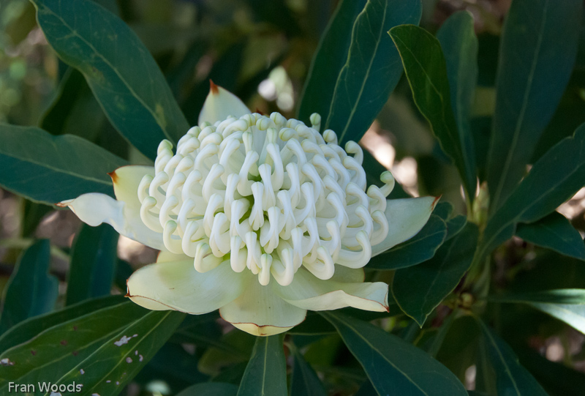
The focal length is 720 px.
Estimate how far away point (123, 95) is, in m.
0.30
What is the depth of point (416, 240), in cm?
27.4
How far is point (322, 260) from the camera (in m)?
0.26
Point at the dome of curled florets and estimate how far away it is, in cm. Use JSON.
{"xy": [265, 198], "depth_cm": 25.6}
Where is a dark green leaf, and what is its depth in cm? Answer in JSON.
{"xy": [461, 74], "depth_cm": 32.6}
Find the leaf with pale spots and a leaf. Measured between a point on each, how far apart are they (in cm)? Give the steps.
Leaf with pale spots: pixel (123, 353), depth: about 26.9 cm
Leaf: pixel (435, 96), depth: about 28.3 cm
Gap in the image plane: about 15.4 cm
Depth gap = 28.3 - 26.9 = 1.4 cm
Straight-line distance = sqrt(gap in the image plane^2 + depth gap^2) = sqrt(15.4^2 + 1.4^2) = 15.5 cm
